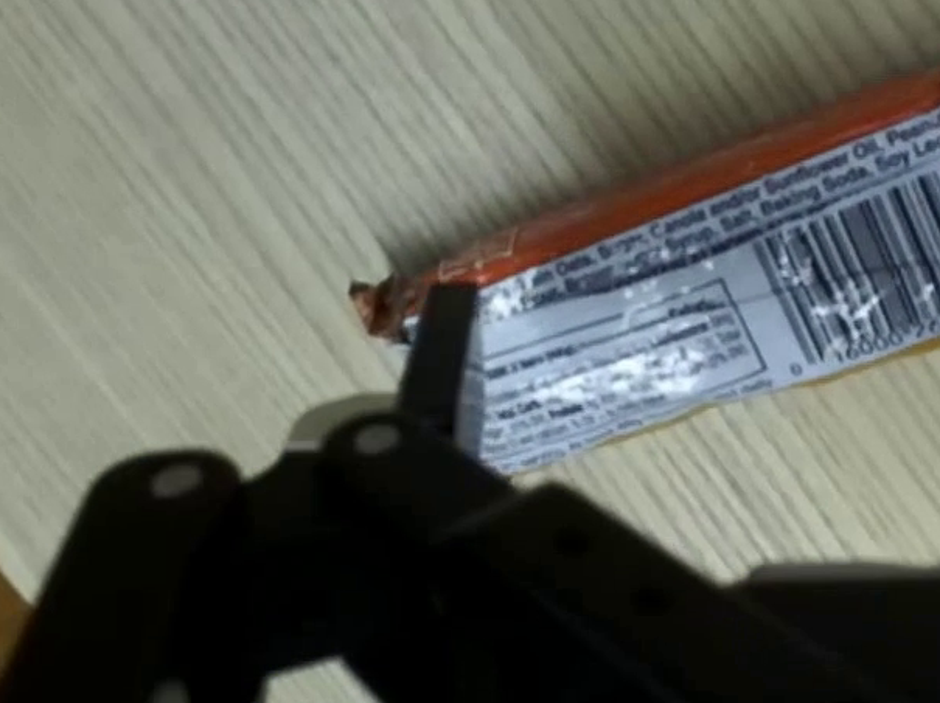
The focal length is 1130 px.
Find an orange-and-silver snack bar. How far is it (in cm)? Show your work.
Location: (741, 275)
Edge pixels: (705, 156), (796, 385)
Size in the image = sqrt((796 - 705)^2 + (385 - 156)^2) = 246 px
Real size ≈ 3.9 cm
Depth = focal length * real size / size in the image = 1130 * 3.9 / 246 = 17.9 cm
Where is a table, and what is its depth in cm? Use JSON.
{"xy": [191, 34], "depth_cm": 20.4}
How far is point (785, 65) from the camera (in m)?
0.188
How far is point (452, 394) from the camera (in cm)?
12.5
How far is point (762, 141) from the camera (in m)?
0.175
